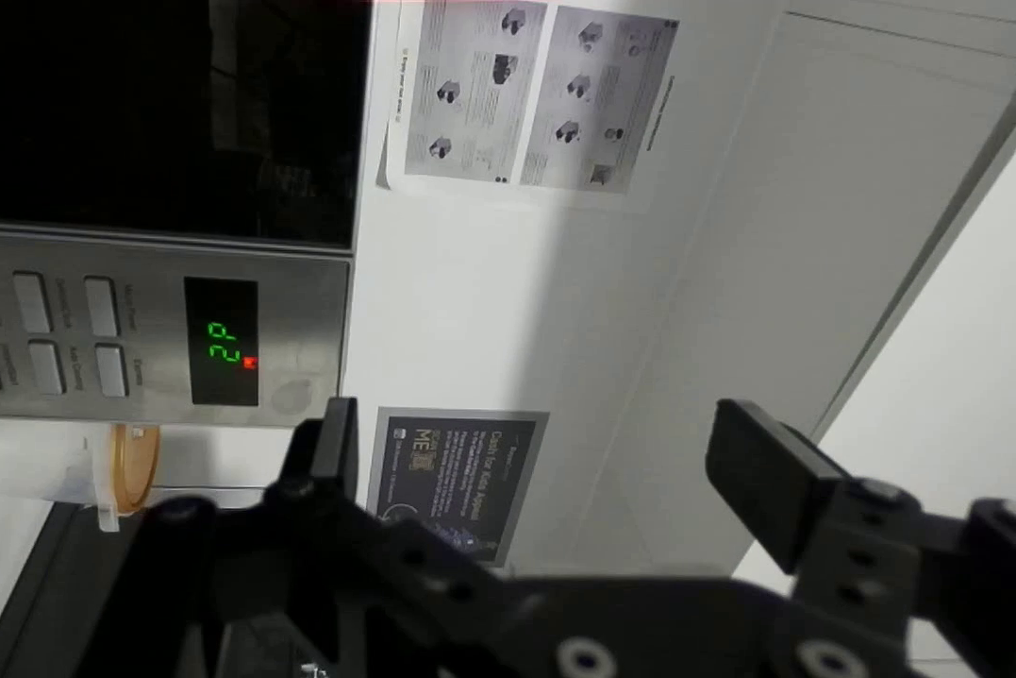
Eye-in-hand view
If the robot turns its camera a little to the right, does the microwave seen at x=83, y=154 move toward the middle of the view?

No

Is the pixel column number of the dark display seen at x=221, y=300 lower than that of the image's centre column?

Yes

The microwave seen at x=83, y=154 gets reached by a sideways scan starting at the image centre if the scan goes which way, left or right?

Left

